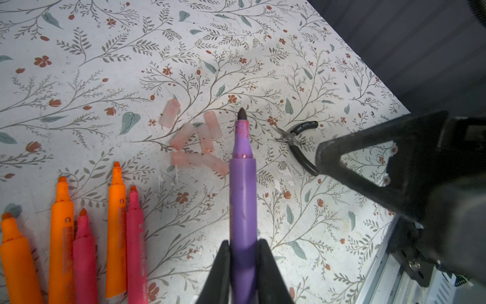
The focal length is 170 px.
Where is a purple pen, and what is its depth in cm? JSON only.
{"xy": [242, 163], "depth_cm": 7.9}
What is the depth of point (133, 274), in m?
0.15
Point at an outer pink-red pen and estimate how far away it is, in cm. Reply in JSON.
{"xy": [83, 244], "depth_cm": 15.2}
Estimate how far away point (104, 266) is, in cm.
16.1
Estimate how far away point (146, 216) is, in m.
0.18
